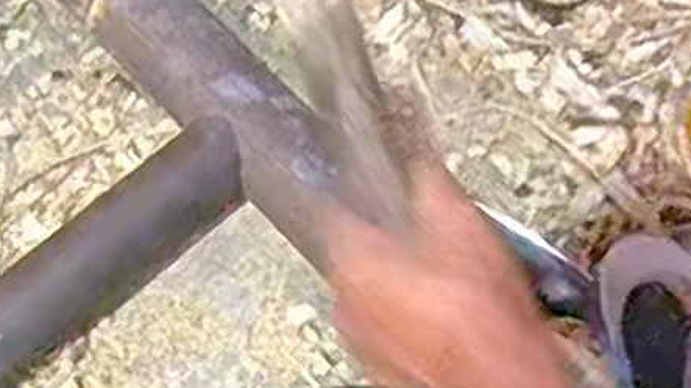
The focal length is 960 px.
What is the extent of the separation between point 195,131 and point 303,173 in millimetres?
72

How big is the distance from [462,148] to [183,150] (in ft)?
0.629

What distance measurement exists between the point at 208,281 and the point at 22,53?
21.2 cm

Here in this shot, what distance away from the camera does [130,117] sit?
0.653 meters

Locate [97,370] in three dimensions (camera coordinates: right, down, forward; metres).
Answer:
(-0.157, 0.111, 0.595)

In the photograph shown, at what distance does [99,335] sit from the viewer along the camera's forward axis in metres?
0.604

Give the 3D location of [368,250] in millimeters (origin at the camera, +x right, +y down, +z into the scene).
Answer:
(10, 24, 413)

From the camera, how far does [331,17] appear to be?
16.26 inches

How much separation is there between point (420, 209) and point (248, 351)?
0.228 meters

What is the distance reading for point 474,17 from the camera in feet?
2.238

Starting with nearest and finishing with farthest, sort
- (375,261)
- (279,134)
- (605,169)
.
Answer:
(375,261), (279,134), (605,169)

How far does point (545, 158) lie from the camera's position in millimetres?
647

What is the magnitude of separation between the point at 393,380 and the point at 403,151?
10.2cm

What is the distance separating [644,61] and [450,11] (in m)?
0.136

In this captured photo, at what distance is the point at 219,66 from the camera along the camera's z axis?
598 mm

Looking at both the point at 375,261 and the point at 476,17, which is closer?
the point at 375,261

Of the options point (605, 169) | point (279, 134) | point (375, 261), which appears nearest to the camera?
point (375, 261)

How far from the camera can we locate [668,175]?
63.4 cm

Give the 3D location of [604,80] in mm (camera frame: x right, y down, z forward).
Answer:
(174, -76, 661)

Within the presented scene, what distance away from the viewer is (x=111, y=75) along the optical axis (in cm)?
66.1

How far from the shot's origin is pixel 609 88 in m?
0.658

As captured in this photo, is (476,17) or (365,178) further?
(476,17)

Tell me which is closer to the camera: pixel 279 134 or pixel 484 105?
pixel 279 134
